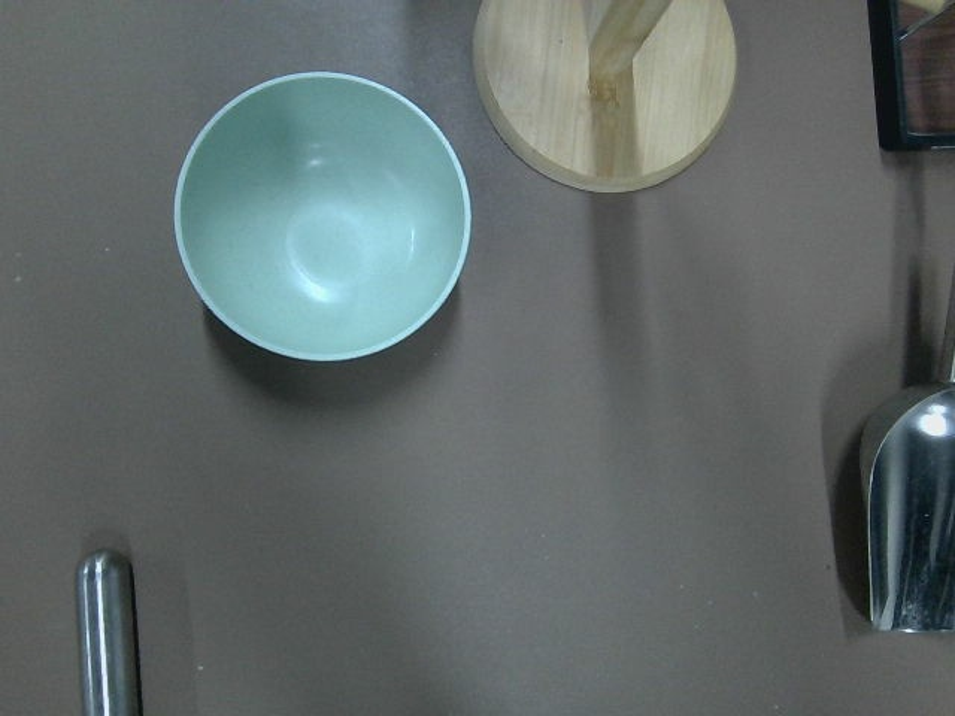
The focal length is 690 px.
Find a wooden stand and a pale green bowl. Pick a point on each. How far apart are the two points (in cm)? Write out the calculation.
Wooden stand: pixel (605, 93), depth ≈ 37.8 cm
Pale green bowl: pixel (323, 205), depth ≈ 36.2 cm
Difference across the image ≈ 16.4 cm
Depth difference = 37.8 - 36.2 = 1.6 cm
Distance = √(difference across the image² + depth difference²) = √(16.4² + 1.6²) = 16.5 cm
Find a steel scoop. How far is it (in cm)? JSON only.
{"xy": [910, 433], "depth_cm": 35.4}
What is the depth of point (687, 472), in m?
0.385
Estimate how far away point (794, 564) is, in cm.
38.9
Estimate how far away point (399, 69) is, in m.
0.378
